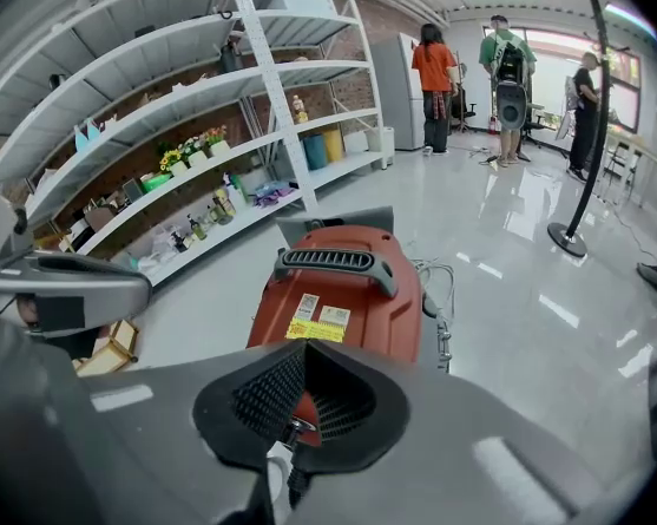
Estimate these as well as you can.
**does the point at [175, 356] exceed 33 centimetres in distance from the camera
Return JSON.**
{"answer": true}

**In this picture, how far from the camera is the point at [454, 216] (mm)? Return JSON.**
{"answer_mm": 886}

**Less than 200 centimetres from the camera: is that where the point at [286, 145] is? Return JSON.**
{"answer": true}

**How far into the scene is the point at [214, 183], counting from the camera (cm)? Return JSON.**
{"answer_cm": 123.4}

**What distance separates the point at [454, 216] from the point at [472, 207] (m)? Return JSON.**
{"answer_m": 0.195}

